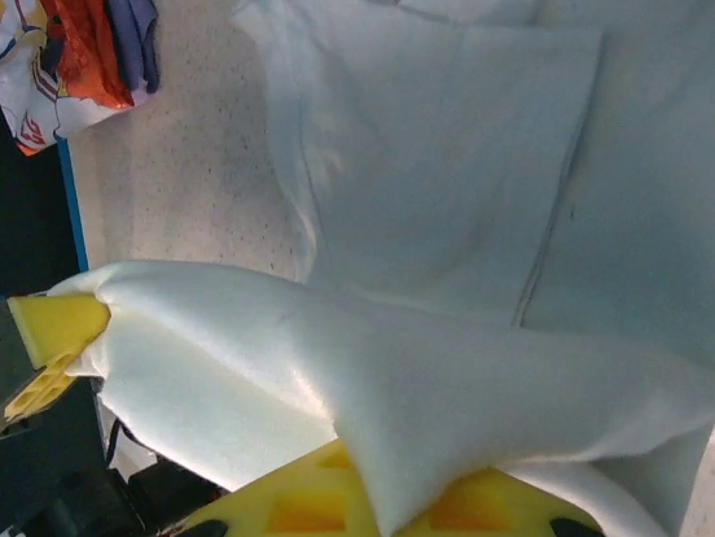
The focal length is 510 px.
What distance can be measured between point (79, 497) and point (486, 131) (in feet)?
1.429

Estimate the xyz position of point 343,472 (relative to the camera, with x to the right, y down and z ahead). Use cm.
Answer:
(-0.2, 3.1, 7.6)

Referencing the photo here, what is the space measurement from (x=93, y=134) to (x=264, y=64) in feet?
1.000

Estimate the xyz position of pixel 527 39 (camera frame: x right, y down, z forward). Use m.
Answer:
(0.070, -0.094, 0.206)

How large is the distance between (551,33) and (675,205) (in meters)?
0.083

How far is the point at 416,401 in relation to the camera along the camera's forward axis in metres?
0.085

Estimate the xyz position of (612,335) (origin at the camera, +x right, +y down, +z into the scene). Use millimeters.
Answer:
(107, 28, 207)

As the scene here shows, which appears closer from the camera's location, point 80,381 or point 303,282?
point 303,282

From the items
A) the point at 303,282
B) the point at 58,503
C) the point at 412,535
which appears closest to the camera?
the point at 412,535

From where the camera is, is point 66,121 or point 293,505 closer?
point 293,505

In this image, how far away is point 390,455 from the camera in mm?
74

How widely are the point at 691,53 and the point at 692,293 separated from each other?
0.279 feet

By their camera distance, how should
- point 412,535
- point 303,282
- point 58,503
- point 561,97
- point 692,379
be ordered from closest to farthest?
point 412,535, point 692,379, point 561,97, point 303,282, point 58,503

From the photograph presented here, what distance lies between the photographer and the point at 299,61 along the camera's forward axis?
304mm

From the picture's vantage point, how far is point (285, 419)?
144mm

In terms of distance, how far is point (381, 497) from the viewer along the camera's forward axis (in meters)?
0.066

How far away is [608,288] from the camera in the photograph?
20.5 cm

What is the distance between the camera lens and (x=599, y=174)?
198mm

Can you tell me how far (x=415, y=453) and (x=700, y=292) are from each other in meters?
0.161

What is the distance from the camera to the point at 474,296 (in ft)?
0.828

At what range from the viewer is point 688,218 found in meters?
0.179

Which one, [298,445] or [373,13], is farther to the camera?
[373,13]

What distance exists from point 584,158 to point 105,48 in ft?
1.208
